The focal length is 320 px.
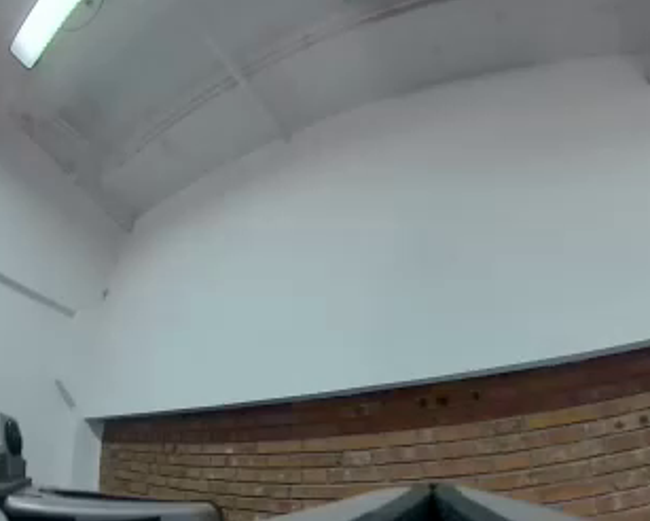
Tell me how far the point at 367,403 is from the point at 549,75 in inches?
77.43

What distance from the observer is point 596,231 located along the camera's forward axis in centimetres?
86.7

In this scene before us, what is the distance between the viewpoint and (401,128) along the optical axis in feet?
5.632

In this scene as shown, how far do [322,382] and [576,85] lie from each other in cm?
192.4

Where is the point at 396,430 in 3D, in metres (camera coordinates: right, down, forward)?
(0.229, 0.598, 1.008)

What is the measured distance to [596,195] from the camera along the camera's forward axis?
0.938 metres

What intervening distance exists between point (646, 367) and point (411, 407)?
33.20 inches

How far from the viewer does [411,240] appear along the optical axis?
1252mm

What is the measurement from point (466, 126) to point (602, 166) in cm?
68.9

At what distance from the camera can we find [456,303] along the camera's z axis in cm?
100.5

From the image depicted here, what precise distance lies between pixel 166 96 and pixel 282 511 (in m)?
2.500

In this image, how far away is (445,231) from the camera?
1191mm

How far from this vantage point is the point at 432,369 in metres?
0.923

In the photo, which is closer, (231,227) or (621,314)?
(621,314)

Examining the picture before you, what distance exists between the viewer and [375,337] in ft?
3.602

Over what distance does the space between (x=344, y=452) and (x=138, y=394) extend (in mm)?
1293

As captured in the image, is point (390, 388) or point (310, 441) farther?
point (310, 441)

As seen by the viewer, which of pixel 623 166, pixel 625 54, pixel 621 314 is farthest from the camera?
pixel 625 54

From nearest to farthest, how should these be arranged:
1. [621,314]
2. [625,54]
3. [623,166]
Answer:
[621,314] → [623,166] → [625,54]

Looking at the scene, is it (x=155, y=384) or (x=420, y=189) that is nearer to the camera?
(x=420, y=189)

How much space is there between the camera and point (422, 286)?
3.645 ft

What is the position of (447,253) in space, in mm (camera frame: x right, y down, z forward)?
(445, -38, 1135)

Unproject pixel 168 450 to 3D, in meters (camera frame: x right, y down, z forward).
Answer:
(-0.916, 0.963, 1.584)
